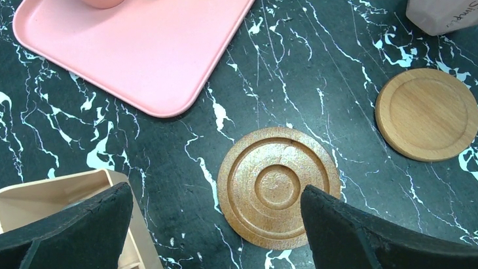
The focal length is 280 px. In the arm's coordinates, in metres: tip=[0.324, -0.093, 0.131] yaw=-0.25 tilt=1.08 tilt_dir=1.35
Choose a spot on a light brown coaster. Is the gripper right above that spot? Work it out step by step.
Light brown coaster: at (276, 161)
Going straight down, the gripper lands at: (223, 199)
Gap right in the picture ~ 0.049 m
Gap up in the picture ~ 0.034 m
Picture right, in the arm's axes = (cos(yaw), sin(yaw)) = (cos(-0.25), sin(-0.25)) = (0.969, -0.247)
Picture up, in the arm's axes = (-sin(yaw), cos(yaw)) = (0.247, 0.969)
Move = gap right * picture right + gap up * picture up = 0.049 * (0.969, -0.247) + 0.034 * (0.247, 0.969) = (0.056, 0.021) m
Target = tip + move = (0.324, -0.093) + (0.056, 0.021) = (0.380, -0.072) m
Length of the move = sqrt(0.056**2 + 0.021**2) = 0.060 m
Lined up (within 0.02 m)? 0.060 >= 0.02, so no
